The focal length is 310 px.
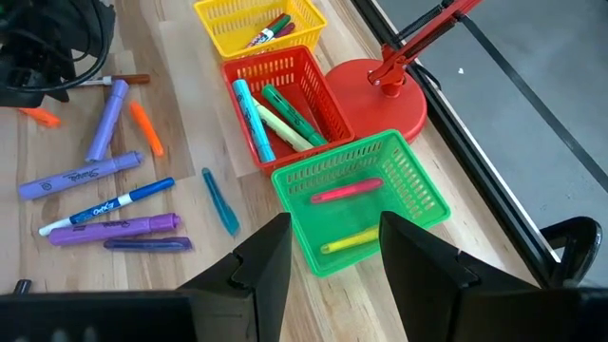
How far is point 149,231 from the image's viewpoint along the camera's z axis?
317mm

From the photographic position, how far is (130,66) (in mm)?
427

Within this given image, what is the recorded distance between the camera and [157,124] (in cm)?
38.8

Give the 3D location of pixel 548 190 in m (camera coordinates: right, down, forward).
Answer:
(1.108, 0.094, 1.408)

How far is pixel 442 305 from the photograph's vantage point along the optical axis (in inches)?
2.53

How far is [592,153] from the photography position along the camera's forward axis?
1530 mm

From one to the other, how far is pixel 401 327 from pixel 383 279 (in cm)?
4.8

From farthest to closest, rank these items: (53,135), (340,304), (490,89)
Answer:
(490,89) > (53,135) > (340,304)

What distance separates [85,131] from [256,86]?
21.9cm

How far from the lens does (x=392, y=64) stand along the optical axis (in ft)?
1.156

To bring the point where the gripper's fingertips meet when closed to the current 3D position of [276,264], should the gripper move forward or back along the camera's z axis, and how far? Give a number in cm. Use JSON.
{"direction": "back", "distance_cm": 3.2}

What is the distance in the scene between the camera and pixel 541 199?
1.380 m

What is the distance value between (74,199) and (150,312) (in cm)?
38.8

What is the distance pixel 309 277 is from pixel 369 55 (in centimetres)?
34.3

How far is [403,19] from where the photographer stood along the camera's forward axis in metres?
1.856

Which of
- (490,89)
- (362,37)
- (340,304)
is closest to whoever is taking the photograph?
(340,304)

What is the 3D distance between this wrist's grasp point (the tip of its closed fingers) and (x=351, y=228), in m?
0.245

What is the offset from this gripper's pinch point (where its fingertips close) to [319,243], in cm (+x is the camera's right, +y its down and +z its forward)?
(0.0, 6.2, 22.6)

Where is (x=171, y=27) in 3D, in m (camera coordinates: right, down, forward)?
(-0.214, -0.221, 0.469)

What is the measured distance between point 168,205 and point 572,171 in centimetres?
182.0

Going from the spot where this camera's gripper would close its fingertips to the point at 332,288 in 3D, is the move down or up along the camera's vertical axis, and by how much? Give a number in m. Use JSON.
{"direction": "down", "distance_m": 0.104}

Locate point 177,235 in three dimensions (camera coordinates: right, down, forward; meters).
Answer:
(-0.143, 0.070, 0.328)

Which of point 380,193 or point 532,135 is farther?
point 532,135

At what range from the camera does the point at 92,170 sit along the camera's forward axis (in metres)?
0.337

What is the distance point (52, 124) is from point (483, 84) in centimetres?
186.4

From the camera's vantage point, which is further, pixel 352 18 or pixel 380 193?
pixel 352 18

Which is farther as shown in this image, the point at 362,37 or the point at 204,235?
the point at 362,37
